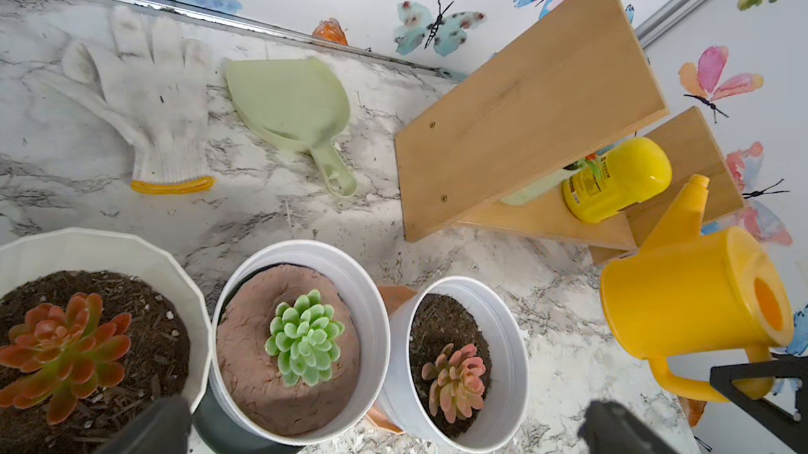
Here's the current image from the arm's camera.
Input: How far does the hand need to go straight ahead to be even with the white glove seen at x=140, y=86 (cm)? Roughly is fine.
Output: 36 cm.
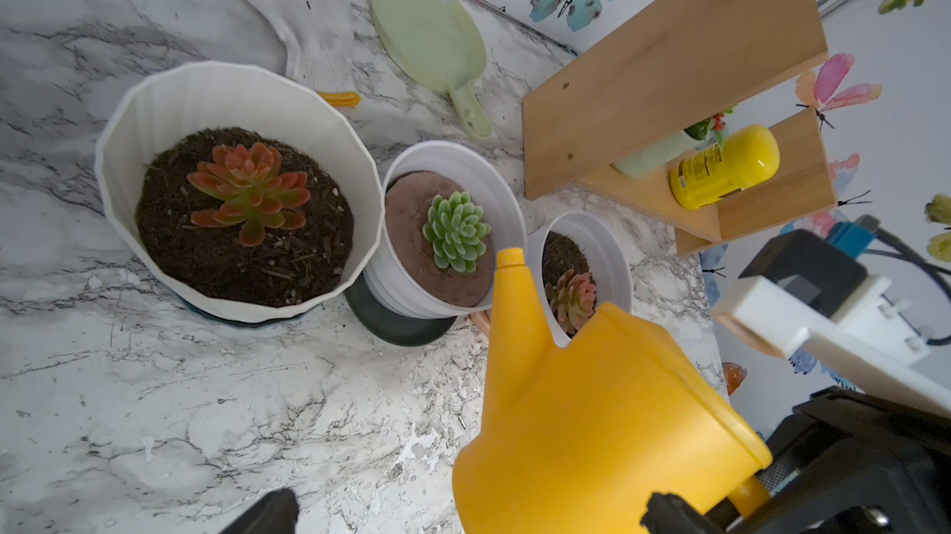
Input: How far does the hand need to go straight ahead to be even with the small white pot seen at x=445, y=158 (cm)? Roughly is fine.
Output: 27 cm.
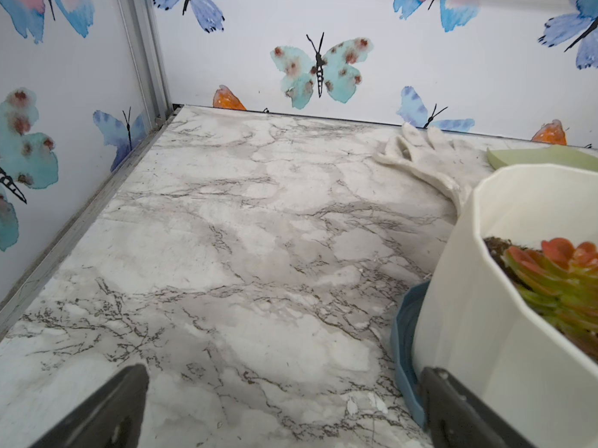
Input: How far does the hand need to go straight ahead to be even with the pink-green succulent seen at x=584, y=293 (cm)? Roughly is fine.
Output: 4 cm.
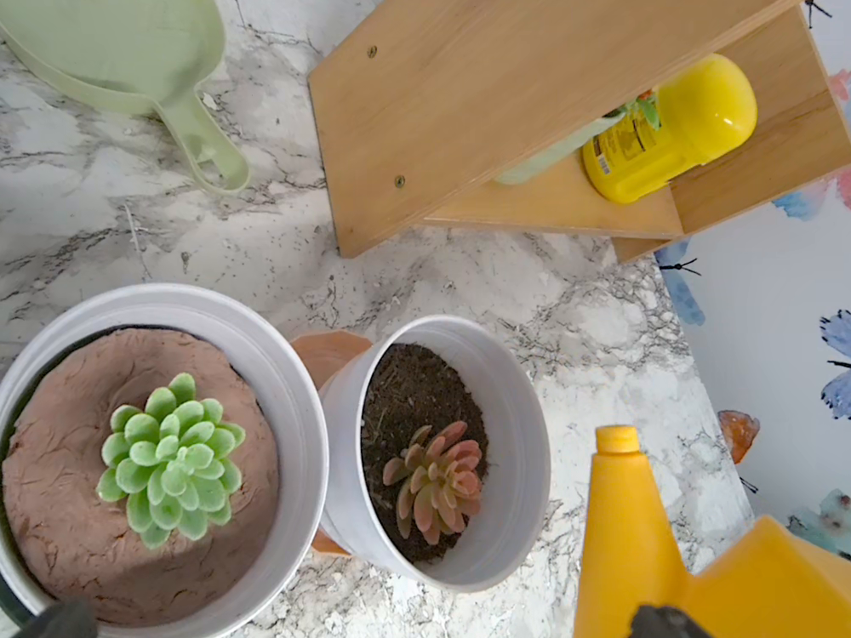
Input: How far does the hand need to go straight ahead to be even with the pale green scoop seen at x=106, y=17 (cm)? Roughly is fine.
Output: 36 cm.
